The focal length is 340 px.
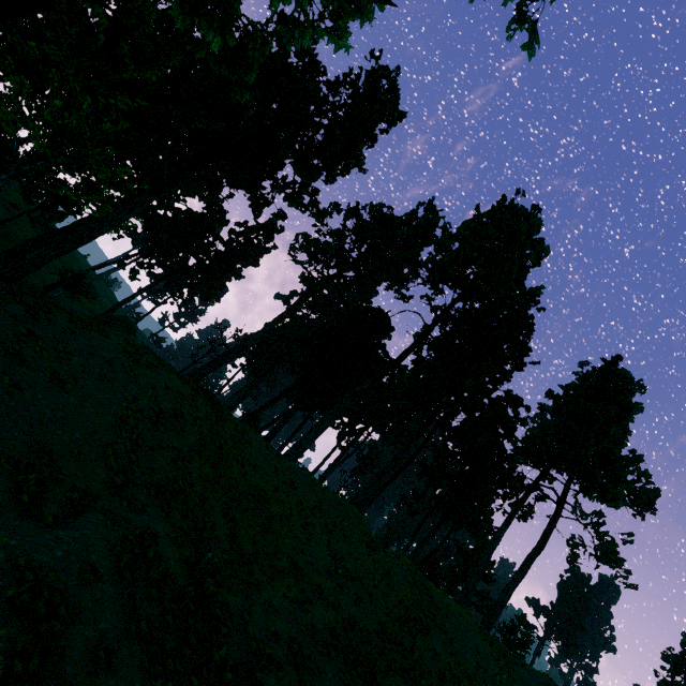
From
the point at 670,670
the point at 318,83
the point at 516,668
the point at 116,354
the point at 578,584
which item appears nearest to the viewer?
the point at 116,354

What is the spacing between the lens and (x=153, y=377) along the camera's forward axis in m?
17.0

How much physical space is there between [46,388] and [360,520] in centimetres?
1965

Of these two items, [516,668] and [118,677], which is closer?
[118,677]

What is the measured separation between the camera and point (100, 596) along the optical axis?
8.19 metres

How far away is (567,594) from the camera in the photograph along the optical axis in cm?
7319

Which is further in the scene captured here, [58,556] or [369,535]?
[369,535]

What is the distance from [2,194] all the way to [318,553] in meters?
70.3

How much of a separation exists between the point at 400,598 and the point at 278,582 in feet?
29.6

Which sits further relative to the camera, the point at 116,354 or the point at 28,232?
the point at 28,232

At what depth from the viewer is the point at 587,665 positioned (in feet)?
256

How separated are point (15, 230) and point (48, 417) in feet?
157

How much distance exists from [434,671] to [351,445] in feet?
118

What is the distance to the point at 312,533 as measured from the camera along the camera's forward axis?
19.6 m

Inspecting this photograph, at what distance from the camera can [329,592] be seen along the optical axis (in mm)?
16000

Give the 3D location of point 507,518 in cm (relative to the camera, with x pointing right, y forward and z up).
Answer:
(1501, 3130, -1599)

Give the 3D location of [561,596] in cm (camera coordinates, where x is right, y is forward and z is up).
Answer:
(4603, 7238, -5349)

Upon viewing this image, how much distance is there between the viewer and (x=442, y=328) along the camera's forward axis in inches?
1292

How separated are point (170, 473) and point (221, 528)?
308 cm

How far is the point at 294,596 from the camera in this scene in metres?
14.1

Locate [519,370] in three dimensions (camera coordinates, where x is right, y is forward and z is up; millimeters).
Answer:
(15390, 29938, -2386)

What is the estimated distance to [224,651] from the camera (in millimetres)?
9391

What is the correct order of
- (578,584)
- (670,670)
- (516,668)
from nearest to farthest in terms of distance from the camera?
(516,668) → (670,670) → (578,584)
